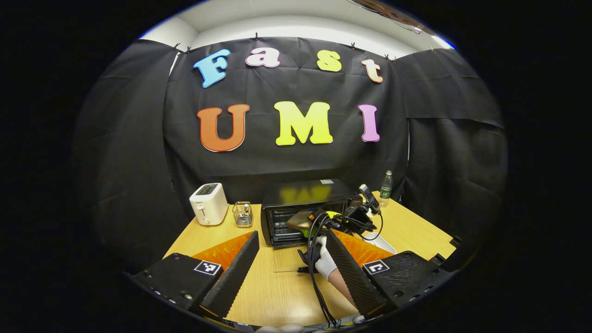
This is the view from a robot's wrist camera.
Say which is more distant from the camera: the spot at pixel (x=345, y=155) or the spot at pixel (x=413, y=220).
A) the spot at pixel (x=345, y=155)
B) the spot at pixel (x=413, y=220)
A
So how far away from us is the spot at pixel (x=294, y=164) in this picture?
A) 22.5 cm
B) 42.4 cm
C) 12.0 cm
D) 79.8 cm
D
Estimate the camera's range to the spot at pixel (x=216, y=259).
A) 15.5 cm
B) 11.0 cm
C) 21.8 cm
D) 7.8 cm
D
